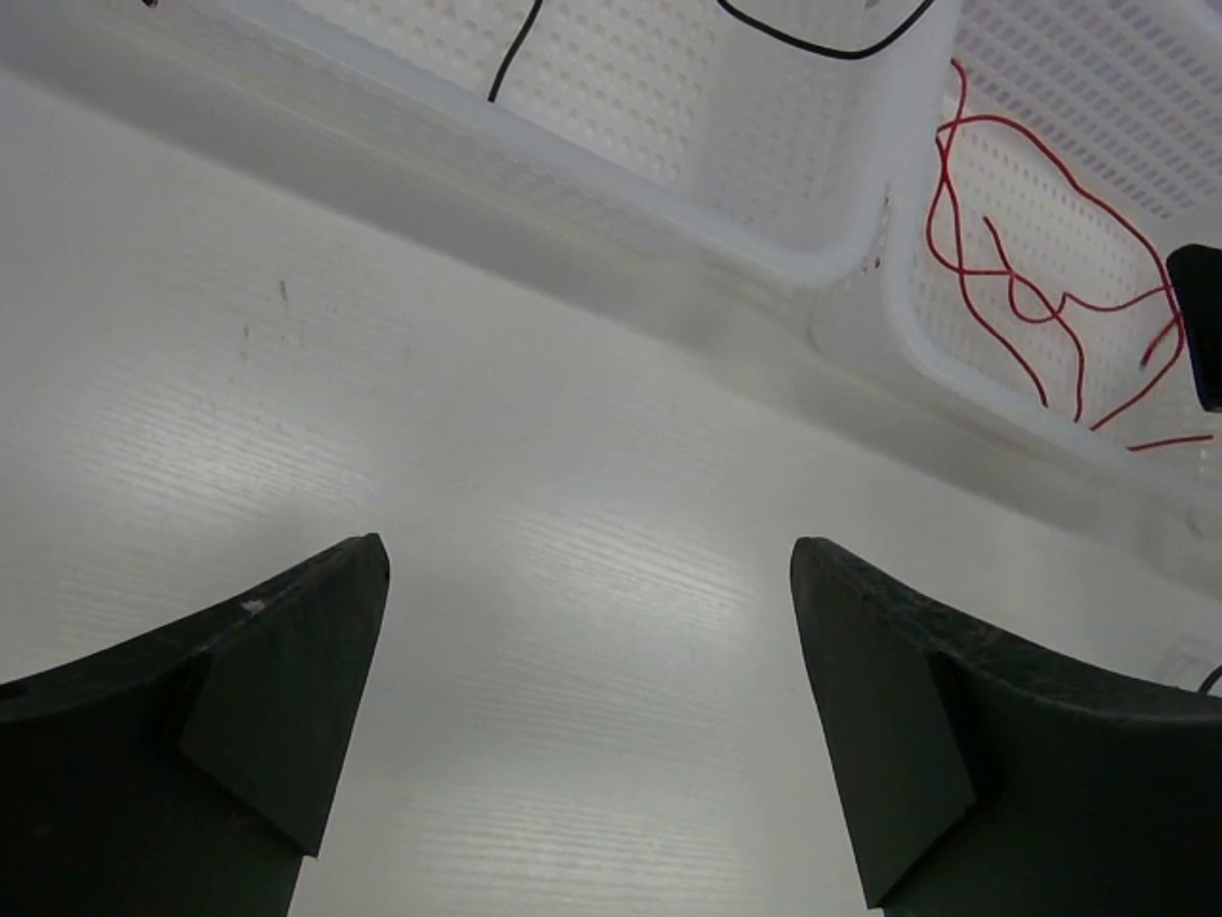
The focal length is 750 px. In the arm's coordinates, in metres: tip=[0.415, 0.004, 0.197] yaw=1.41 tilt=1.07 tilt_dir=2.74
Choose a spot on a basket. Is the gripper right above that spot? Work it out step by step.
Basket: at (652, 123)
Where the gripper would land: (427, 559)
Gap right in the image ≈ 0.101 m
Gap up in the image ≈ 0.215 m
Image right, in the arm's axes = (cos(yaw), sin(yaw)) = (cos(1.41), sin(1.41)) = (0.160, 0.987)
Image up, in the arm's axes = (-sin(yaw), cos(yaw)) = (-0.987, 0.160)
Move = gap right × image right + gap up × image up = 0.101 × (0.160, 0.987) + 0.215 × (-0.987, 0.160) = (-0.196, 0.134) m
Goal = tip + move = (0.415, 0.004) + (-0.196, 0.134) = (0.219, 0.138) m
Distance to move = √((-0.196)² + 0.134²) = 0.237 m
Lined up (within 0.02 m)? 0.237 ≥ 0.02, so no
